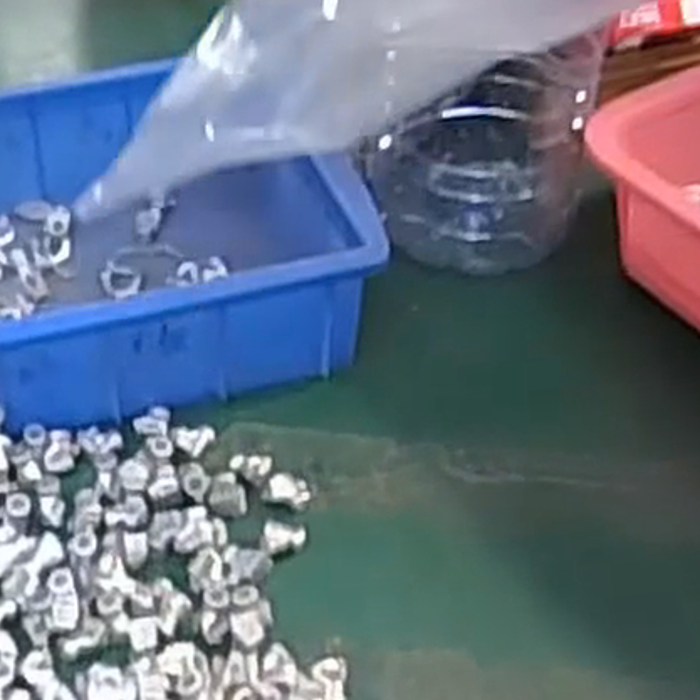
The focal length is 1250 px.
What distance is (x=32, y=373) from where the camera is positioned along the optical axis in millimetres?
499

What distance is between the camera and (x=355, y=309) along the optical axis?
53.7 centimetres

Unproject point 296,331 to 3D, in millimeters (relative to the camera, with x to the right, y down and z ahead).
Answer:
(-23, -8, 536)

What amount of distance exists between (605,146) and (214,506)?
23.9cm

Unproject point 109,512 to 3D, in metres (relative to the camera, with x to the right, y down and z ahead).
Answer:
(-0.095, 0.064, 0.490)

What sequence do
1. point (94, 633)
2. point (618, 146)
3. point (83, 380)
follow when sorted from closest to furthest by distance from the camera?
point (94, 633) → point (83, 380) → point (618, 146)

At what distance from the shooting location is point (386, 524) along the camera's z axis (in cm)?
51.1

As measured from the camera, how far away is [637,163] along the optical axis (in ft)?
1.84

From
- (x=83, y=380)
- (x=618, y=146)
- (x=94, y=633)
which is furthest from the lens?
(x=618, y=146)

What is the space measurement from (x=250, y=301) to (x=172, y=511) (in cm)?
9.3

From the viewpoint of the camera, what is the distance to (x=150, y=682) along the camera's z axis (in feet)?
1.38

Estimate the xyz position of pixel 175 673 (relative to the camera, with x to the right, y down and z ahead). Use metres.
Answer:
(-0.059, 0.110, 0.424)

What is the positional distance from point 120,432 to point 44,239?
0.13m

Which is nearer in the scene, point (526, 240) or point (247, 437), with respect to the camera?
point (247, 437)

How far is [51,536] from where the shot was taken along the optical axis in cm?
47.5

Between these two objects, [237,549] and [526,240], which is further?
[526,240]

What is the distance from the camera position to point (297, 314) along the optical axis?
53.0 centimetres

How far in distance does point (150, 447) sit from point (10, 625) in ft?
0.31

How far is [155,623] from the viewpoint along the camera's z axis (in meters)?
0.45

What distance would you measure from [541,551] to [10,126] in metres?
0.33

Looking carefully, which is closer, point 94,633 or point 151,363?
point 94,633

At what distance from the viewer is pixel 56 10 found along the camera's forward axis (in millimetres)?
947
